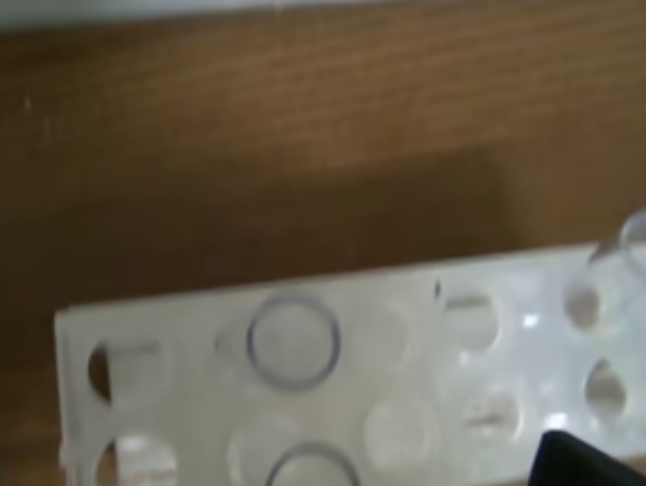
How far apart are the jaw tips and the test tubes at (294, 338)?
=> 0.05 m
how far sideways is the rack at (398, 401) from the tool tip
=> right: 0.03 m
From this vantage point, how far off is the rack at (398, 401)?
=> 0.14 m
